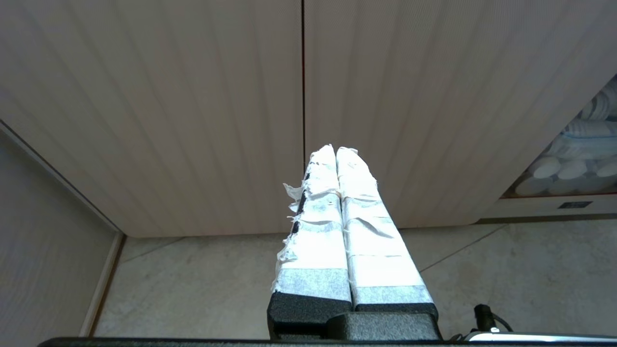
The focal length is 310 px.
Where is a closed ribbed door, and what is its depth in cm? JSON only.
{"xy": [385, 96], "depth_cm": 42.8}
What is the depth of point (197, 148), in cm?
49.4
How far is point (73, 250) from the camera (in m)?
0.64
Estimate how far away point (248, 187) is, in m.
0.59
